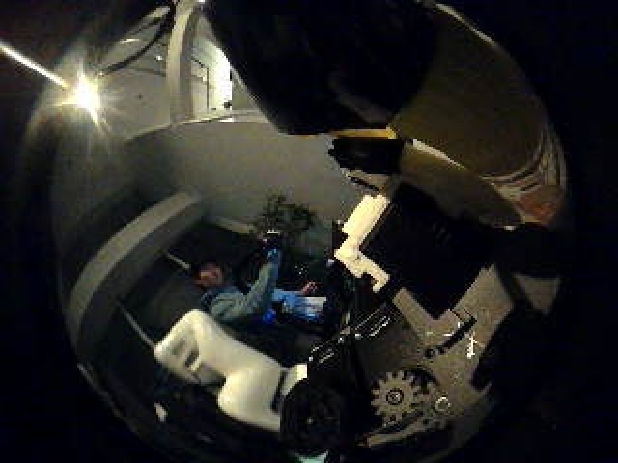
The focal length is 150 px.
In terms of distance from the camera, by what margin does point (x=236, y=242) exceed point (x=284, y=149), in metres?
Just about 0.93 m.
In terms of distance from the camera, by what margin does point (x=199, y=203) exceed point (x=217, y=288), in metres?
Just about 1.64 m.
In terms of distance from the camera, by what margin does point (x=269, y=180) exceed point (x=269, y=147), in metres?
Just about 0.30 m.
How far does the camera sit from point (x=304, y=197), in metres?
I'd estimate 1.96 m.
